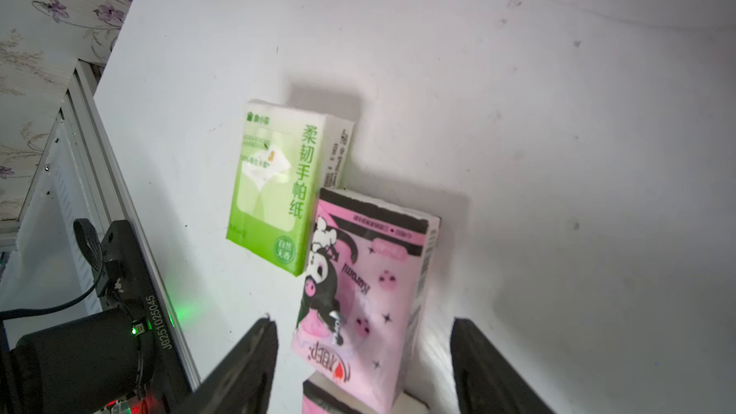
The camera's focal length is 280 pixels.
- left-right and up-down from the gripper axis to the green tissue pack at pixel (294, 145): 29 millimeters left; 45 millimeters up
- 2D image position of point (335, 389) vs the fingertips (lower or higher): lower
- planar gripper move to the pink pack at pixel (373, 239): 6 millimeters right; 20 millimeters up
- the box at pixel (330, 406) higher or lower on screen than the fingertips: lower
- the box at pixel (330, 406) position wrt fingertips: 11 millimeters left; 42 millimeters down; 0 millimeters back
